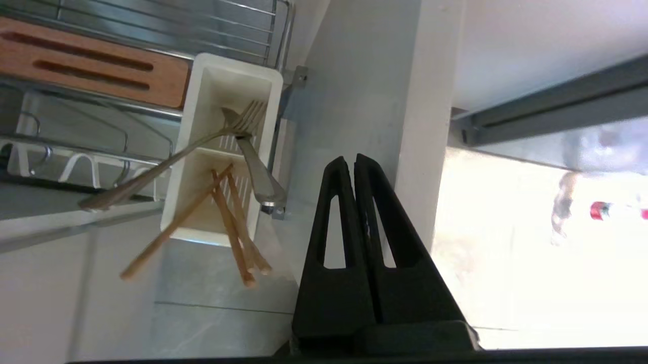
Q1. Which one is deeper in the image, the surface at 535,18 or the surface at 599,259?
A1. surface at 599,259

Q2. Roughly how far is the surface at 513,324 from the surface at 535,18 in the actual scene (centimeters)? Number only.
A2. 100.5

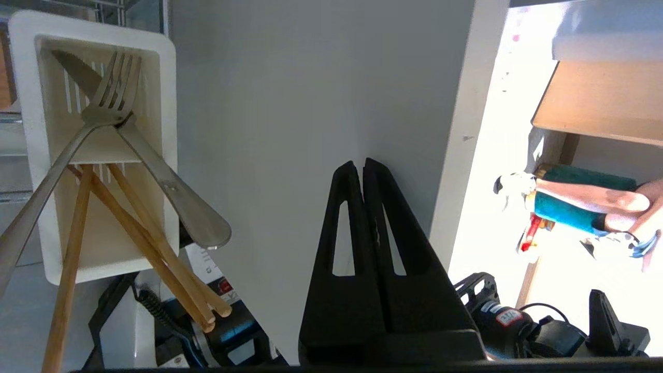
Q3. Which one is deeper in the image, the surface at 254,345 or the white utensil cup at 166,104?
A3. surface at 254,345

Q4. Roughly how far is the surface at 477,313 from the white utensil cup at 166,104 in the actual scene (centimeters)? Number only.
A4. 53.1

